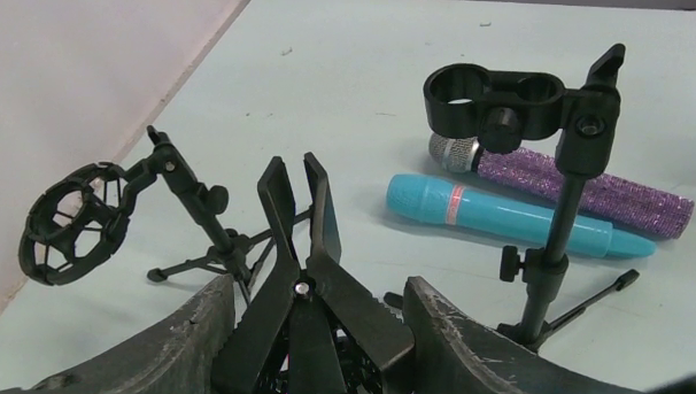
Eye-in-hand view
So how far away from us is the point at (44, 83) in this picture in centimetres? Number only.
55.6

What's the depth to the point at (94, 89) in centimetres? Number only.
62.1

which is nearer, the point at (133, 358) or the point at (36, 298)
point at (133, 358)

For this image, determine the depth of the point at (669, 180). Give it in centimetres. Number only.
48.7

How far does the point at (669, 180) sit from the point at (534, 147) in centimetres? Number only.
12.7

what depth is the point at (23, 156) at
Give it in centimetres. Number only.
54.6

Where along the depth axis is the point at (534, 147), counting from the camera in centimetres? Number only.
53.9

